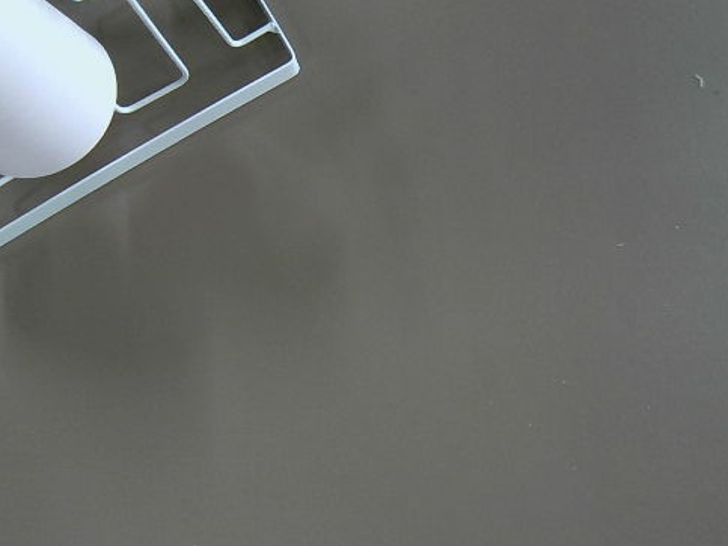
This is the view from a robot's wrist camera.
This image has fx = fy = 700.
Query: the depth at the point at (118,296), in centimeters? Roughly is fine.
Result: 39 centimeters
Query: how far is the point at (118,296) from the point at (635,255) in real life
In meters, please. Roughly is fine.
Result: 0.28 meters
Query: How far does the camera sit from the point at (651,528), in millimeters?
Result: 345 millimeters
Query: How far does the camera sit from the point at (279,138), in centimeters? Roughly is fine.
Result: 40 centimeters
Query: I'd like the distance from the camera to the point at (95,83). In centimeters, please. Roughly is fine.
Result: 31 centimeters
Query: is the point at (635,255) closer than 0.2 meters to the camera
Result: no
